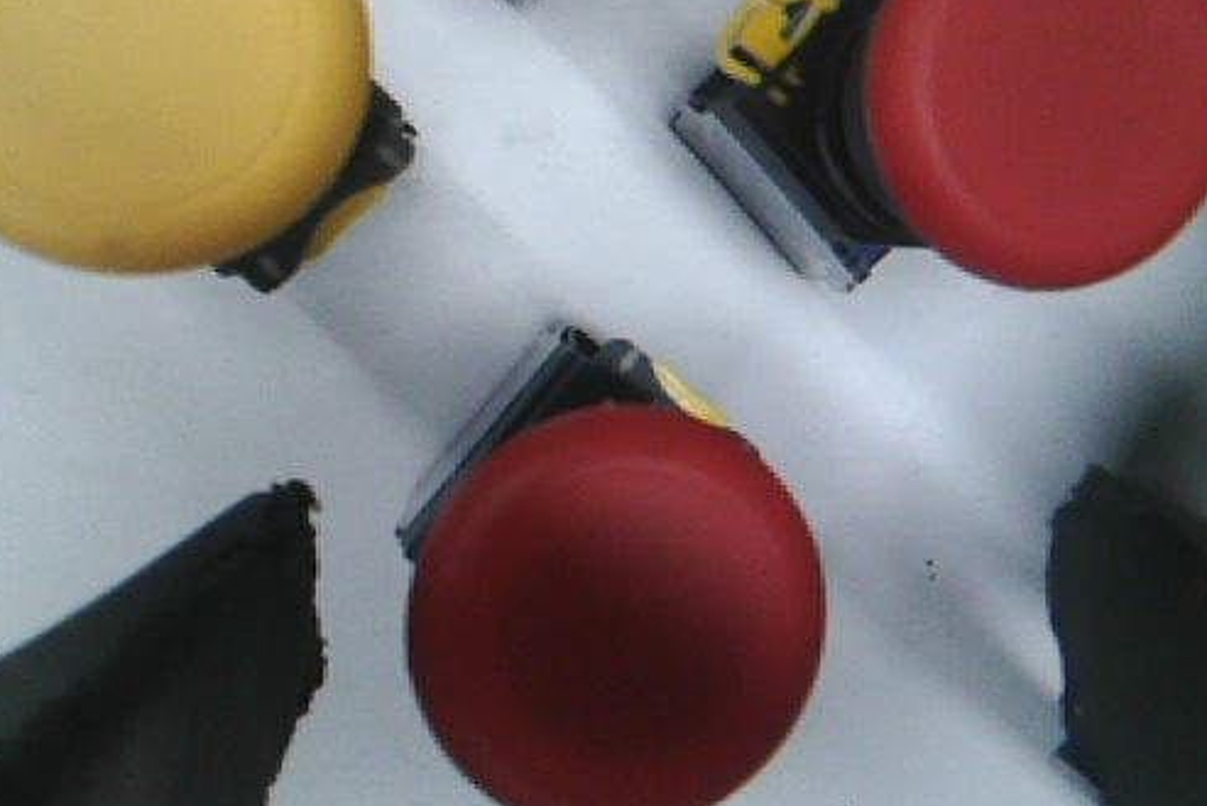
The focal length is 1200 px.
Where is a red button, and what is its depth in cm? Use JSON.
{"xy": [615, 616], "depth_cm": 10.7}
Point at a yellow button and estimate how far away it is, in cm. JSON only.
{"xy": [133, 40], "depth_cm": 9.7}
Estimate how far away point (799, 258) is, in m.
0.18
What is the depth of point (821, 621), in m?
0.11
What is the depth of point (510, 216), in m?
0.18
